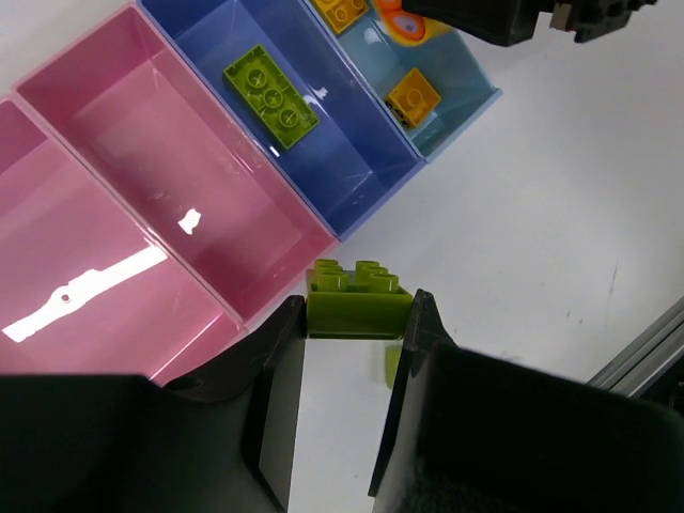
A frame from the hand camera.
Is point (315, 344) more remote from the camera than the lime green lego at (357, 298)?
Yes.

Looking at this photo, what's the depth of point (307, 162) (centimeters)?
About 31.2 centimeters.

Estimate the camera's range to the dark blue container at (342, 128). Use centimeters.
About 31.5 centimeters.

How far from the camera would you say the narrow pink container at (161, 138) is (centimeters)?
About 28.1 centimeters.

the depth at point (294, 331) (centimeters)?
About 11.6 centimeters.

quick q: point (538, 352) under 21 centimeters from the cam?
No.

